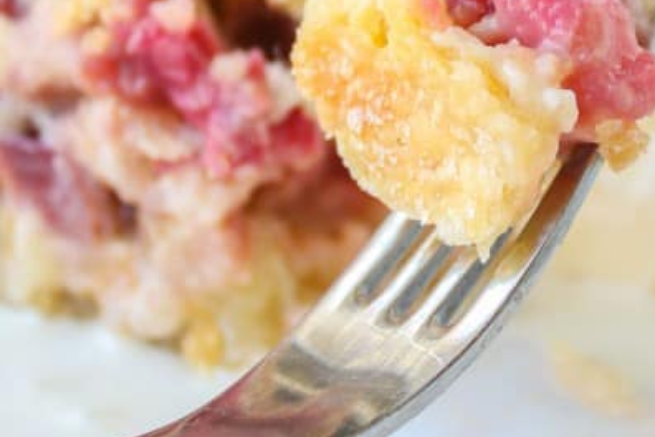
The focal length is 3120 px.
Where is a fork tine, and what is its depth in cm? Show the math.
Position in the image: (377, 259)
Opposite edges: (336, 303), (414, 220)
Apparent size = √((414 - 336)² + (303 - 220)²) = 114 px
Real size ≈ 1.3 cm
Depth = focal length · real size / apparent size = 3120 · 1.3 / 114 = 35.6 cm
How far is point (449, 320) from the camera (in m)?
0.341
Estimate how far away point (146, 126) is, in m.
0.400
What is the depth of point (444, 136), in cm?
33.6
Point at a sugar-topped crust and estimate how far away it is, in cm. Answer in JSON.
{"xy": [429, 106], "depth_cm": 33.7}
